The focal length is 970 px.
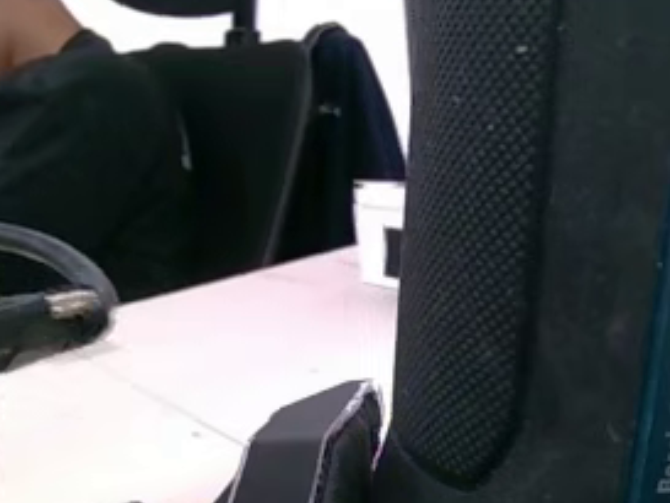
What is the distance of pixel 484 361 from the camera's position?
0.224 ft

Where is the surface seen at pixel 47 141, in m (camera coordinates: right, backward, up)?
(-0.263, -0.958, 0.099)

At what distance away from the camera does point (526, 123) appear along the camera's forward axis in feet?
0.21

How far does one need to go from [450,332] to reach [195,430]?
0.42 meters

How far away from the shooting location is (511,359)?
67mm

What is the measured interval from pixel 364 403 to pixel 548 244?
3.0 centimetres

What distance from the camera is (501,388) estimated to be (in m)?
0.07

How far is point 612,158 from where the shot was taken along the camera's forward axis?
0.06 m

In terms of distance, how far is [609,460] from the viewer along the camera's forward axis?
2.54 inches

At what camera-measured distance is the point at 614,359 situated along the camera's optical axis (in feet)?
0.21

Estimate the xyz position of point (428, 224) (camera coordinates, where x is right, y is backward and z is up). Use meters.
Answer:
(0.007, -0.071, 0.002)

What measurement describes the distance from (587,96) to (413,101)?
1.6 centimetres

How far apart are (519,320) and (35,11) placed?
1.06 m

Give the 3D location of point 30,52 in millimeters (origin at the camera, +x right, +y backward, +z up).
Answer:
(-300, -1046, 195)

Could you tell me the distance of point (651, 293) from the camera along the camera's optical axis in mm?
62

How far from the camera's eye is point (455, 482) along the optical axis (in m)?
0.07
